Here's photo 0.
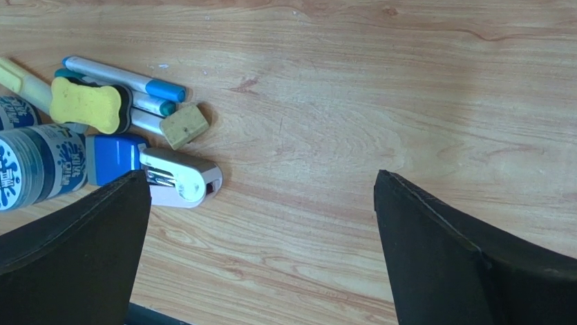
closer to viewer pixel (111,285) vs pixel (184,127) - Pixel (111,285).
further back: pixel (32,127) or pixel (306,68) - Pixel (32,127).
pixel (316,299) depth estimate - 33.3 cm.
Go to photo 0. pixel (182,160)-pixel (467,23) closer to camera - Pixel (467,23).
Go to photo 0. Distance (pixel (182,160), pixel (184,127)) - 2.5 cm.
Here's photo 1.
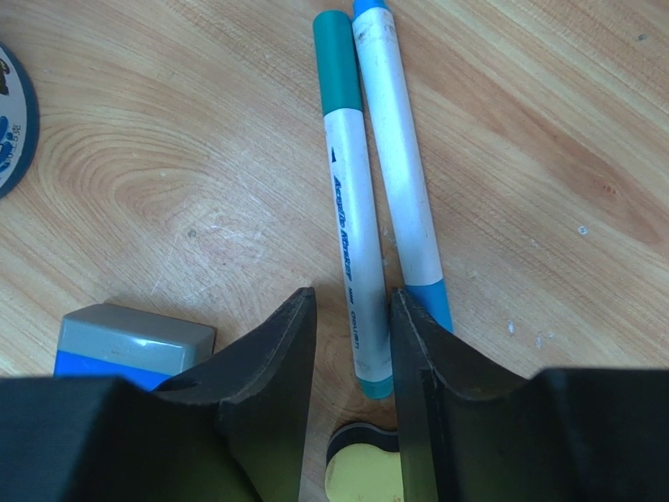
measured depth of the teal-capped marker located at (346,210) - 14.1 cm.
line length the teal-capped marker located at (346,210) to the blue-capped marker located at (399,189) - 1.8 cm.
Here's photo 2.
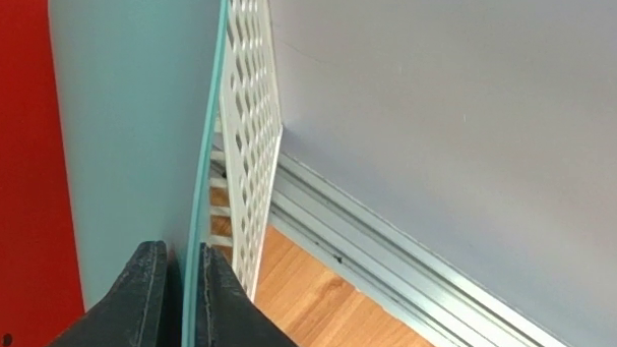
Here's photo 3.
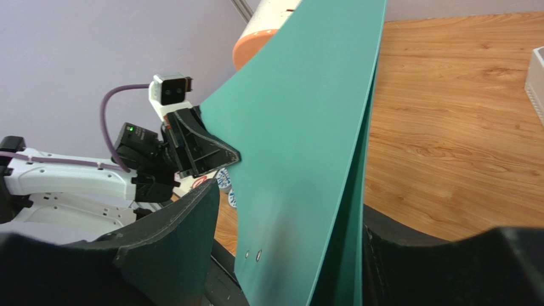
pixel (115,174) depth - 46.3 cm.
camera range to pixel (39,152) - 44.8 cm.
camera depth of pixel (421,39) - 62.5 cm.
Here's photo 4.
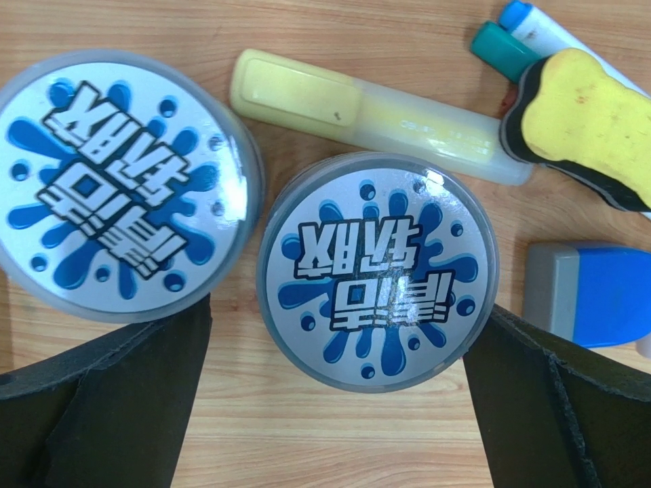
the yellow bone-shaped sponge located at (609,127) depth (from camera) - 15.1 cm.
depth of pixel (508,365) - 10.4 cm.
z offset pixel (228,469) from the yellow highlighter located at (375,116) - 3.6 cm.
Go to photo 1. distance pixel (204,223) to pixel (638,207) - 14.6 cm.
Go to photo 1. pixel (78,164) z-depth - 15.6 cm.
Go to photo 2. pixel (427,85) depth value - 36.4 cm.
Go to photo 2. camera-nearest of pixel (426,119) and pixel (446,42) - Pixel (446,42).
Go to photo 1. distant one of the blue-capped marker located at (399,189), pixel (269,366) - The blue-capped marker located at (399,189).
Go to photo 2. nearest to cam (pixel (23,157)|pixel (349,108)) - Pixel (23,157).
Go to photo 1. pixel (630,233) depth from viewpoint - 14.5 cm.
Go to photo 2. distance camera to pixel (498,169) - 38.5 cm.
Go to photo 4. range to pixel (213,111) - 9.7 cm.
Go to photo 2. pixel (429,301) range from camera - 48.9 cm.
